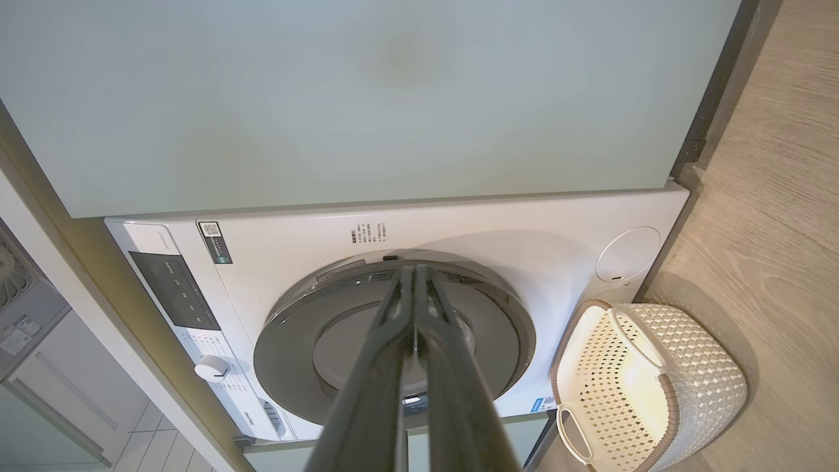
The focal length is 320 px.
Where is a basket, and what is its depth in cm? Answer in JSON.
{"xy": [610, 375], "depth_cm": 64.1}
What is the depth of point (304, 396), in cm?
58.1
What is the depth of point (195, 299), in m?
0.45
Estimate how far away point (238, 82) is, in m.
0.31
